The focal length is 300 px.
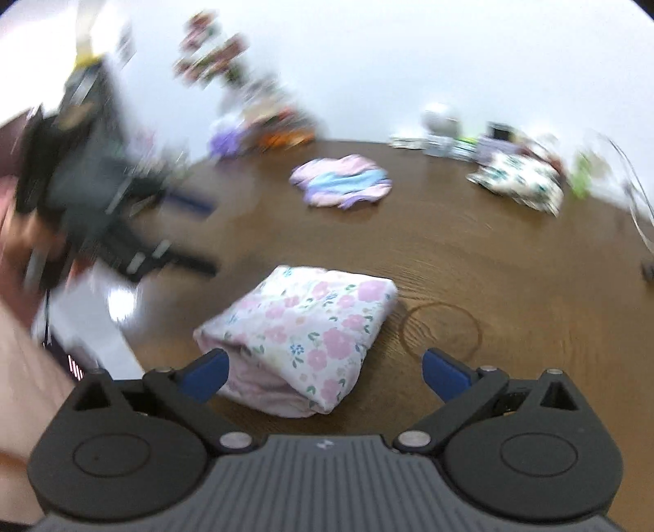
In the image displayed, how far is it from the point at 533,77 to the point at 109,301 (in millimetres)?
957

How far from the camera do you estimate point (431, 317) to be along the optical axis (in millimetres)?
288

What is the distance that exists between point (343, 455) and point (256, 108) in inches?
43.53

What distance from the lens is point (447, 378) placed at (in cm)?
10.8

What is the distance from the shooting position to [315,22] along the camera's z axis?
2.346ft

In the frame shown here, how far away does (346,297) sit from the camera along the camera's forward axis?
262 mm

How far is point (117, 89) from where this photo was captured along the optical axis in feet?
7.102

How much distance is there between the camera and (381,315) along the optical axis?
0.845ft

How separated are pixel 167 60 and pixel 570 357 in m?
2.328

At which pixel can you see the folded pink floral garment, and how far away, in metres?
(303, 327), 0.230 metres

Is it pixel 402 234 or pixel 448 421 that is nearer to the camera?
pixel 448 421

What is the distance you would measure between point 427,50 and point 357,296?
714 millimetres

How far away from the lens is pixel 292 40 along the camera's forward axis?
0.809m

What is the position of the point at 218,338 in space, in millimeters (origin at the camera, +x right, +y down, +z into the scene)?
(-87, 47, 222)

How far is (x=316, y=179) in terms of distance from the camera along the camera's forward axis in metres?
0.551

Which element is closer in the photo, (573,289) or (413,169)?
(573,289)

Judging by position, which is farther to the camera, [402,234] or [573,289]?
[402,234]

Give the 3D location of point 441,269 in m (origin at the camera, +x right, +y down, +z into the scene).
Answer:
(0.133, -0.011, 0.343)
